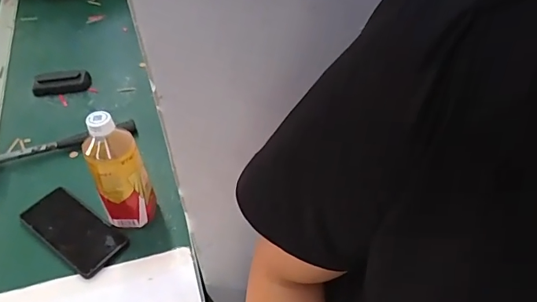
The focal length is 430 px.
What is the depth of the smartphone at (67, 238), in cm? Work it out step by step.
Edge pixels: (38, 200), (109, 263)
True size parallel to the image plane ≈ 13.9 cm
Size in the image = √((109 − 38)² + (263 − 200)²) = 95 px
Depth = focal length × true size / size in the image = 430 × 13.9 / 95 = 62.9 cm
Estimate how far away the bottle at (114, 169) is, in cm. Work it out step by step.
Edge pixels: (96, 110), (140, 227)
True size parallel to the image plane ≈ 17.1 cm
Size in the image = √((140 − 96)² + (227 − 110)²) = 125 px
Depth = focal length × true size / size in the image = 430 × 17.1 / 125 = 58.8 cm
